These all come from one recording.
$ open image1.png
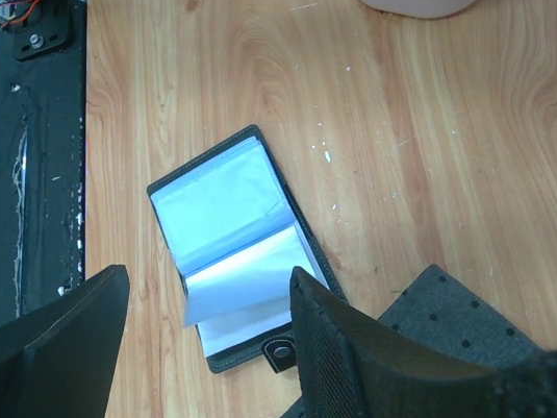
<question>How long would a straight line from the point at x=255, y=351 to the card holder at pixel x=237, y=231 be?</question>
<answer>8.4 centimeters.</answer>
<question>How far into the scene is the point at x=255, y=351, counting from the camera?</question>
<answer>29.9 centimeters.</answer>
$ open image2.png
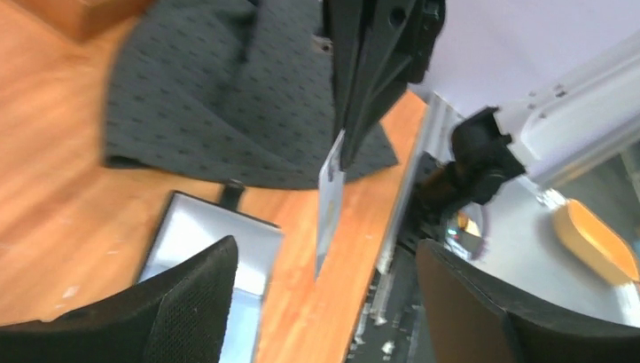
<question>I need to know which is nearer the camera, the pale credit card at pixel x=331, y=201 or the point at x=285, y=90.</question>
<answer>The pale credit card at pixel x=331, y=201.</answer>
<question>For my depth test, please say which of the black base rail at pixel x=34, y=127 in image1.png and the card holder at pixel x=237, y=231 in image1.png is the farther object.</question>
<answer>The black base rail.</answer>
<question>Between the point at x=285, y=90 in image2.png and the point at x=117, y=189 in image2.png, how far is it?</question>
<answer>20.7 centimeters.</answer>
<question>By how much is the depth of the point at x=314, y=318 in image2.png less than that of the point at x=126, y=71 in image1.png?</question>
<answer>5.5 centimeters.</answer>
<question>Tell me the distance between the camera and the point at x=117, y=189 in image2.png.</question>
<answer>32.0 centimeters.</answer>
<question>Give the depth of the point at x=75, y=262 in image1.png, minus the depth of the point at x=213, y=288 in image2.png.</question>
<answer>24.6 centimeters.</answer>
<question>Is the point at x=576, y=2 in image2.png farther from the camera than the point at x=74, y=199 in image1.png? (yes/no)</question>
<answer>Yes.</answer>
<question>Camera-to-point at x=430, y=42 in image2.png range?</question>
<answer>23.0 centimeters.</answer>
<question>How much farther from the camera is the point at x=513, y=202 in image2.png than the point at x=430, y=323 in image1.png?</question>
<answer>40.4 centimeters.</answer>
